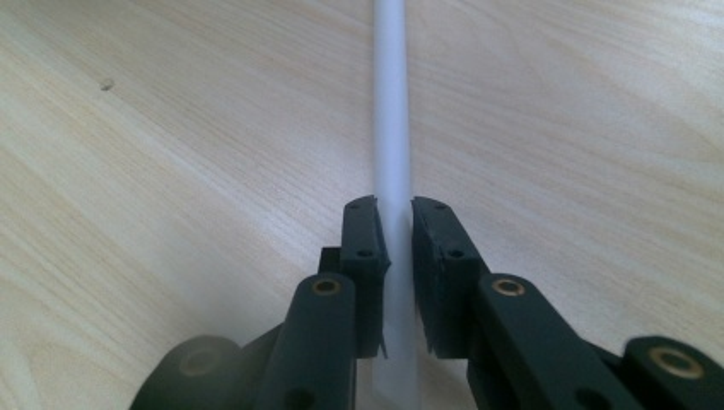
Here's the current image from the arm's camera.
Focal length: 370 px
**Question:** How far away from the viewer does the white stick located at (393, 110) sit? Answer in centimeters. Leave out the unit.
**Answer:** 12.6

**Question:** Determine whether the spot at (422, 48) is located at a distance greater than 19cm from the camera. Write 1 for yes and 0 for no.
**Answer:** 0

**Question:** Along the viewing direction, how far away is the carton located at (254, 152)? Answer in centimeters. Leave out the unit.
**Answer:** Not found.

